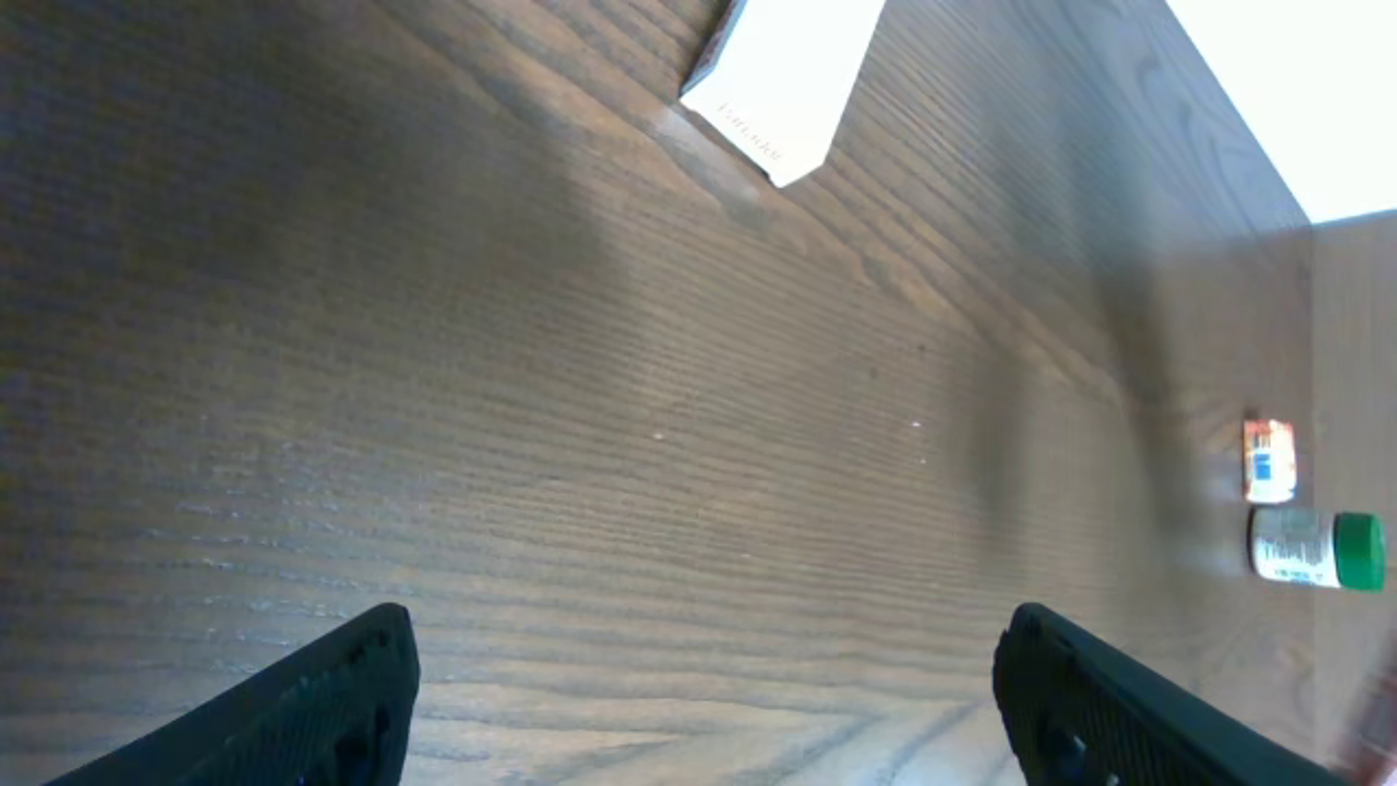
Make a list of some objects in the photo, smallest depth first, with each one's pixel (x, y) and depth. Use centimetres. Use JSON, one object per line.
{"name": "white box", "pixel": [775, 77], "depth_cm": 24.2}
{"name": "bottle with green cap", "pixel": [1288, 544], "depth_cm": 62.9}
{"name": "small orange white box", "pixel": [1271, 474], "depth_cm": 65.0}

